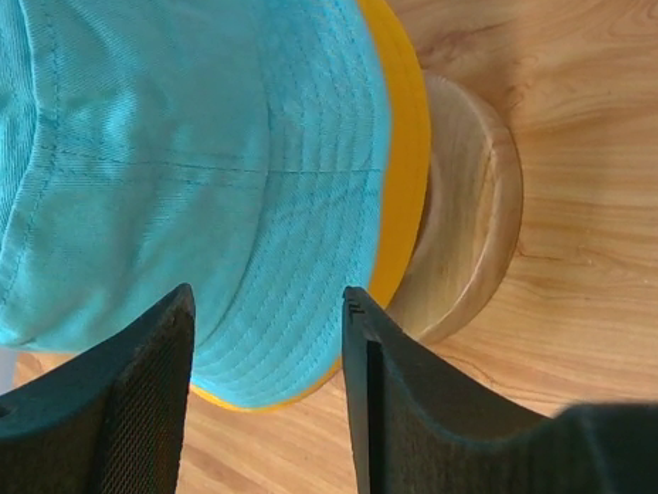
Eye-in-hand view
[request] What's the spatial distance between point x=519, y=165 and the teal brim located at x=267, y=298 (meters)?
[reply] 0.151
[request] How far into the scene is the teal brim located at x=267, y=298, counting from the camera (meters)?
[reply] 0.220
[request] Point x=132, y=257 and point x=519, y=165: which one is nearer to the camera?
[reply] point x=132, y=257
